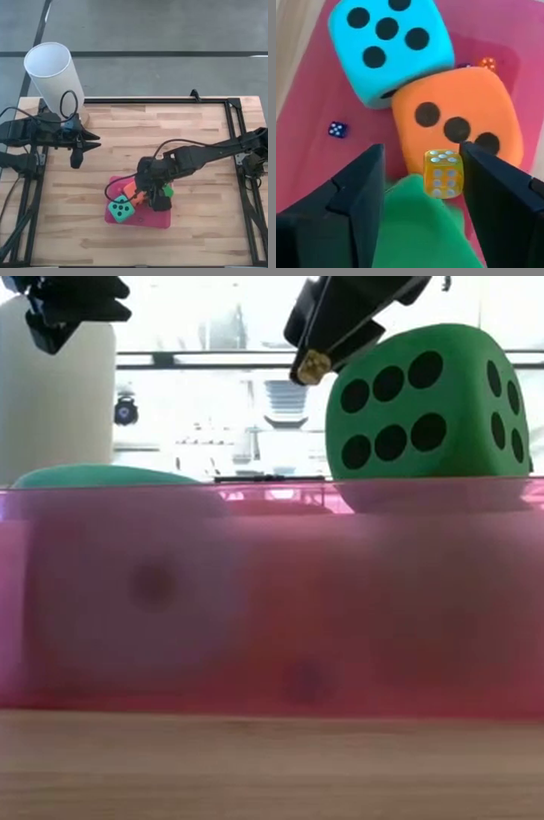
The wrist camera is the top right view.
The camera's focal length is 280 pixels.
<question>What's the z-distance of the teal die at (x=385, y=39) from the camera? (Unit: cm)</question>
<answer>Depth: 20.0 centimetres.</answer>
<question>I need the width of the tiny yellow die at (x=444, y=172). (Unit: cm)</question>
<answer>About 1.3 centimetres across.</answer>
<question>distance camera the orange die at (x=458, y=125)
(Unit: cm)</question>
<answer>Estimated at 18.5 centimetres.</answer>
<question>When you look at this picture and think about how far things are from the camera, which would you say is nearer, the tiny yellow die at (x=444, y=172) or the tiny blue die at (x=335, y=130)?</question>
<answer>The tiny yellow die, I think.</answer>
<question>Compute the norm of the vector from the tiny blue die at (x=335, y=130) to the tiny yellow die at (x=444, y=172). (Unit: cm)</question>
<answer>I get 18.9 centimetres.</answer>
